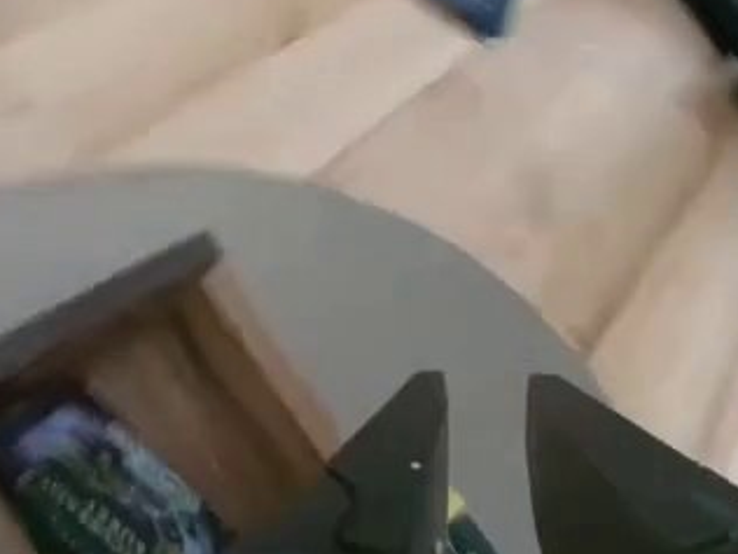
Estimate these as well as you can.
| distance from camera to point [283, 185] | 28.4 cm. |
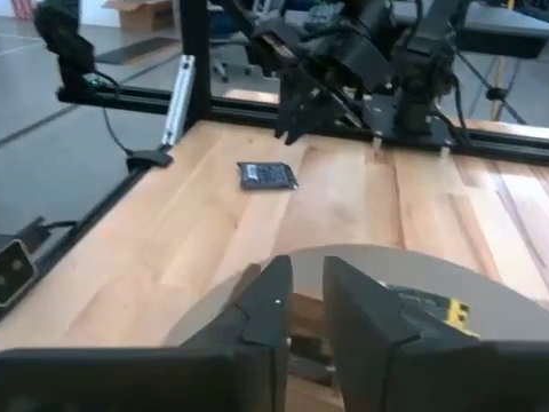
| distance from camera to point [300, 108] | 42.5 cm. |
